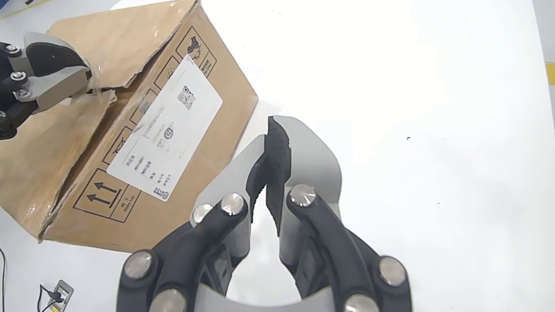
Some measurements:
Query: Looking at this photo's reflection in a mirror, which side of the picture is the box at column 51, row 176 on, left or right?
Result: right
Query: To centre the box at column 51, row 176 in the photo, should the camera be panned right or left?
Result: left
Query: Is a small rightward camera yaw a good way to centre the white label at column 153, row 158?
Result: no
